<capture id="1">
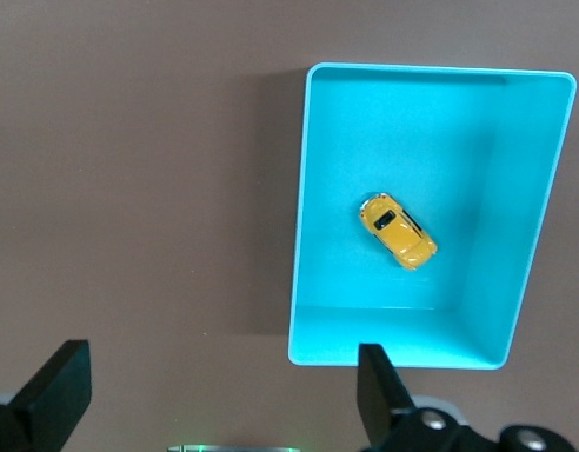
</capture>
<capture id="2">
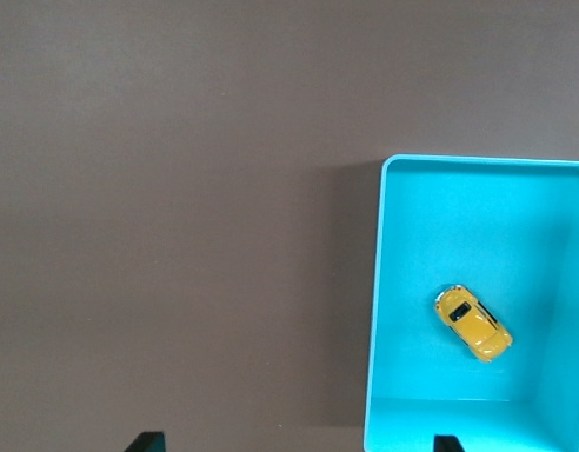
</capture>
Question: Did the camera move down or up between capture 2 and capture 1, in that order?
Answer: Down.

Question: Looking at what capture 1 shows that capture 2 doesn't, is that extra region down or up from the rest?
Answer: Down.

